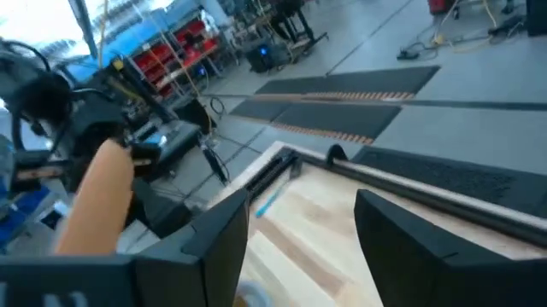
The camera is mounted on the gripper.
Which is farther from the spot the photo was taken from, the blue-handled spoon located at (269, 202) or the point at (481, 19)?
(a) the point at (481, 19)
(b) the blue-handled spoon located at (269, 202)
(a) the point at (481, 19)
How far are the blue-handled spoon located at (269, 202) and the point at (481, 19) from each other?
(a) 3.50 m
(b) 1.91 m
(a) 3.50 m
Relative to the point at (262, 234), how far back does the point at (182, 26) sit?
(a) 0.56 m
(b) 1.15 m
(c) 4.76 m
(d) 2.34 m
(c) 4.76 m
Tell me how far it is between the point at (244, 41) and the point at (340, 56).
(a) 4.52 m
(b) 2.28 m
(b) 2.28 m
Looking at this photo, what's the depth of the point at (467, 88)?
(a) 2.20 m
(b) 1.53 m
(a) 2.20 m
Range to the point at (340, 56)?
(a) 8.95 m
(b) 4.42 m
(b) 4.42 m
